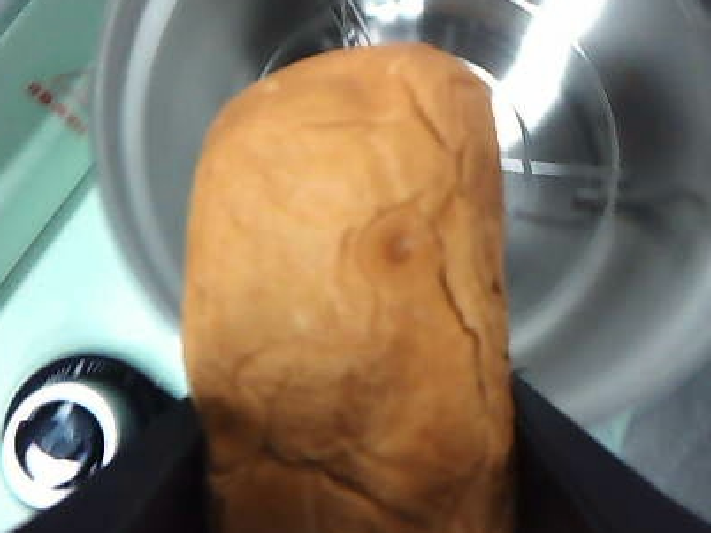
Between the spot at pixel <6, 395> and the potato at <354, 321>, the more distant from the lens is the spot at pixel <6, 395>.
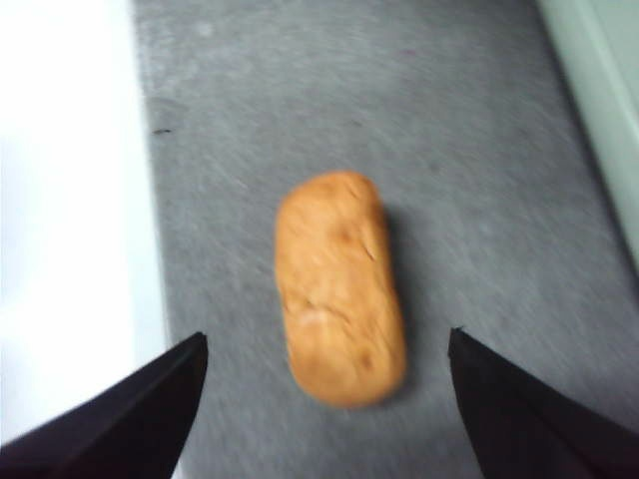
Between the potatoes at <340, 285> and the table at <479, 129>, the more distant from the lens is the table.
